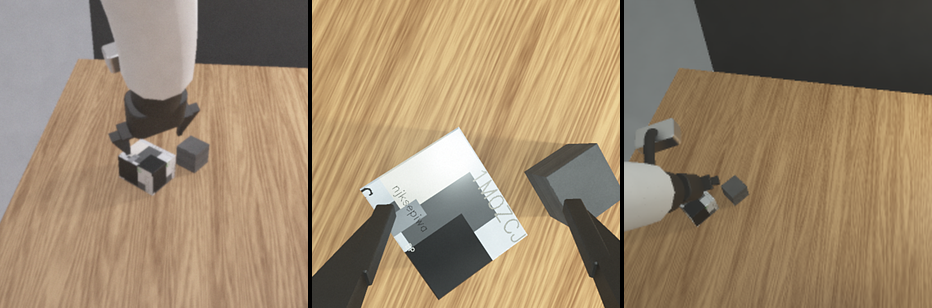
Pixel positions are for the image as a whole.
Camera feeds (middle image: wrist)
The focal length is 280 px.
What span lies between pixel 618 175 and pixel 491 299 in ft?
0.38

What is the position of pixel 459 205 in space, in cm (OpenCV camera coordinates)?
(-0.3, 2.4, 12.7)

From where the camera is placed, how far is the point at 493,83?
170 mm

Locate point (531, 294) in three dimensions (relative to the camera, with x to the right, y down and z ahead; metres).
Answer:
(0.042, 0.090, 0.176)

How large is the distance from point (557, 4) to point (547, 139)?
3.40 inches

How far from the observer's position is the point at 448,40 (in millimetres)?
166

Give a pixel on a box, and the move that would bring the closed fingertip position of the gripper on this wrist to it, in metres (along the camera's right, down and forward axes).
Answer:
[447, 212], offset (-0.014, 0.004, 0.012)

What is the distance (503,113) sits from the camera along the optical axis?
171 mm

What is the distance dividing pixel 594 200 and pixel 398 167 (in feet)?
0.33

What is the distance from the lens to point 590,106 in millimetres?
178

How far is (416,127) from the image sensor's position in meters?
0.17

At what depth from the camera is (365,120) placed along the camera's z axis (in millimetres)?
161

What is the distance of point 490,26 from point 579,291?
0.589 ft

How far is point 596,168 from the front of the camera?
0.14 metres

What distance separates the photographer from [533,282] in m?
0.18

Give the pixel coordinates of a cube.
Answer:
[575,179]
